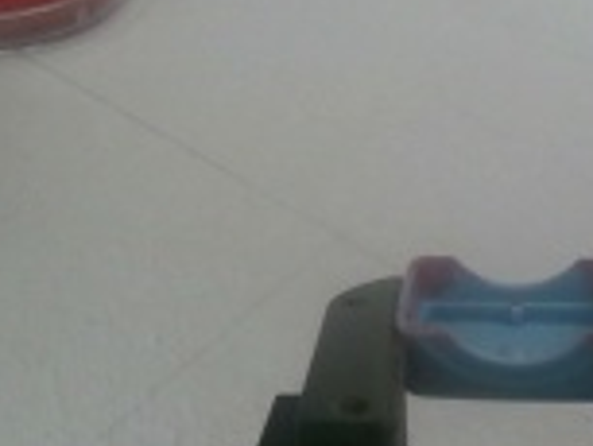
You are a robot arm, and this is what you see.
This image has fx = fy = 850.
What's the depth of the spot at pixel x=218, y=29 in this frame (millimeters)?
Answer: 263
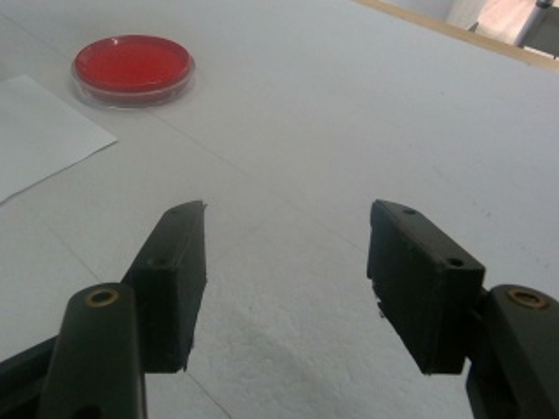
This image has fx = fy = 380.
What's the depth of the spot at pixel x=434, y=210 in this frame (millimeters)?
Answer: 205
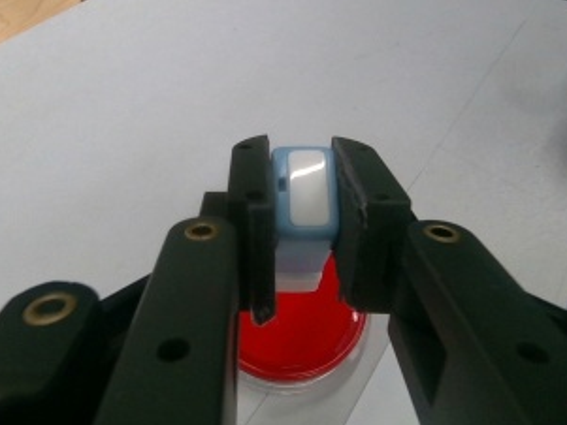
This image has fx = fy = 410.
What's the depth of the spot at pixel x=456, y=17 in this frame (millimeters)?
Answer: 351
